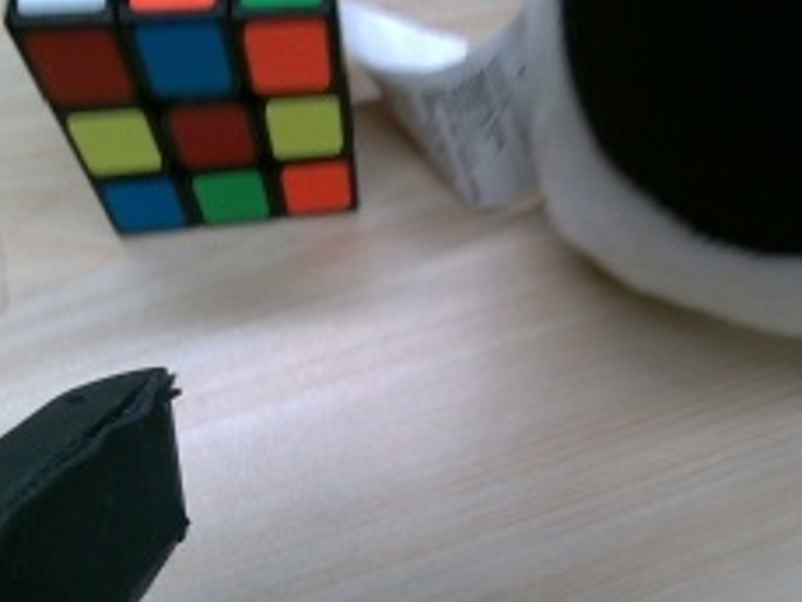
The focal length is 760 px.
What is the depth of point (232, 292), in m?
0.169
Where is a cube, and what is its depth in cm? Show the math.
Position in the image: (180, 85)
Endpoints: (38, 91), (342, 66)
Span in the image = √((342 - 38)² + (91 - 66)²) = 305 px
Real span ≈ 5.5 cm
Depth = focal length · real span / span in the image = 760 · 5.5 / 305 = 13.7 cm
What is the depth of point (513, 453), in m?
0.155
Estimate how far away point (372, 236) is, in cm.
17.9
